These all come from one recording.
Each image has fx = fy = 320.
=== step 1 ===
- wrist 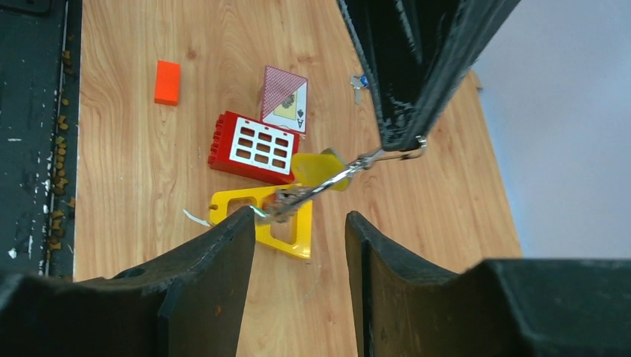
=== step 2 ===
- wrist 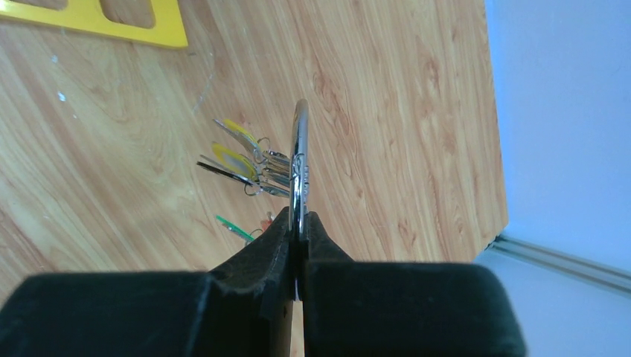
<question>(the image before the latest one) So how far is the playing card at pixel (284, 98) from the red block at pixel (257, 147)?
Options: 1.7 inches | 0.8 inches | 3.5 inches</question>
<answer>3.5 inches</answer>
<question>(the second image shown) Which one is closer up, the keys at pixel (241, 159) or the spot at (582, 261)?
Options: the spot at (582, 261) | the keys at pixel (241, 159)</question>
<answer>the keys at pixel (241, 159)</answer>
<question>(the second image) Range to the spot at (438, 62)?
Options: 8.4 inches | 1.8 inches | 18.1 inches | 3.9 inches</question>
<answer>18.1 inches</answer>
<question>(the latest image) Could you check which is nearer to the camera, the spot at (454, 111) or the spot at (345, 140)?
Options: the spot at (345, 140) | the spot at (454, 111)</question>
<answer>the spot at (345, 140)</answer>
